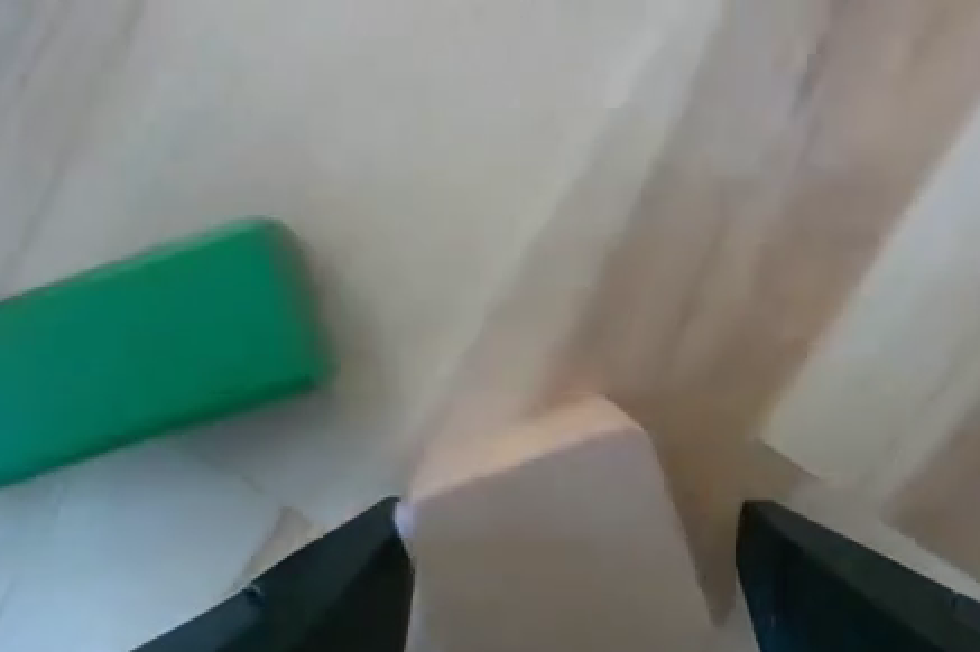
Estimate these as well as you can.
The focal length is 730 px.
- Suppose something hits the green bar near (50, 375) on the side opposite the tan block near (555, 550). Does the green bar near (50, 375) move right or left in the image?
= right
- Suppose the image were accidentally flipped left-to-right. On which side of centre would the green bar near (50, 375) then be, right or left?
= right
